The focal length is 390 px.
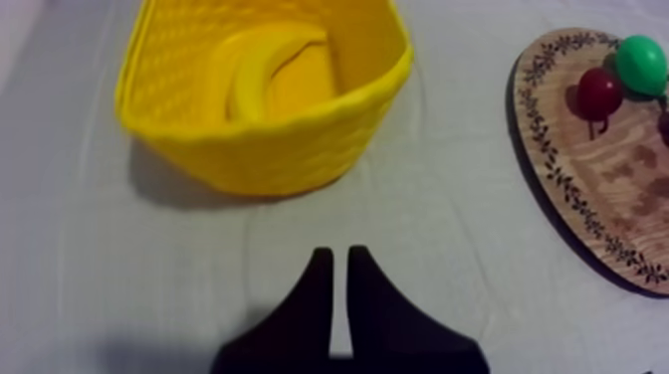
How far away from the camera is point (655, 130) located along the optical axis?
328 millimetres

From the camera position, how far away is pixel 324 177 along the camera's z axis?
273mm

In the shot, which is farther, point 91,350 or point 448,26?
point 448,26

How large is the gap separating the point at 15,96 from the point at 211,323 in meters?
0.42

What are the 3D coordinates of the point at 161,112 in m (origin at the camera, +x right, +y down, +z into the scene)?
(-0.134, -0.060, 0.275)

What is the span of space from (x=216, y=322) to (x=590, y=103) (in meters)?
0.39

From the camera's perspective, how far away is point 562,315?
251 millimetres

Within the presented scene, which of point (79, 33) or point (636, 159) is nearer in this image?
point (636, 159)

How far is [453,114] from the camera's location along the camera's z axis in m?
0.34

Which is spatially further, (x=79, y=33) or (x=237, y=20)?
(x=79, y=33)

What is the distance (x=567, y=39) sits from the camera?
1.219 ft

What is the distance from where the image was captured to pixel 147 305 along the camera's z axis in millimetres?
267

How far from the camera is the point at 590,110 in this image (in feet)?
1.05

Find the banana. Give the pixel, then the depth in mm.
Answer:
(261, 71), 349 mm

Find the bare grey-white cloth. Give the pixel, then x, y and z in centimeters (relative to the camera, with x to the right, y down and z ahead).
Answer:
(148, 270), at (-14.9, 6.5, 28.1)

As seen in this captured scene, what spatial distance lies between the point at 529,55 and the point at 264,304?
14.01 inches

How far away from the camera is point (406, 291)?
0.885ft

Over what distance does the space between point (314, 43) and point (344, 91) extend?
0.241ft

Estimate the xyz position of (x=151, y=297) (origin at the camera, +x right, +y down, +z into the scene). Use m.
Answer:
(-0.143, 0.085, 0.270)
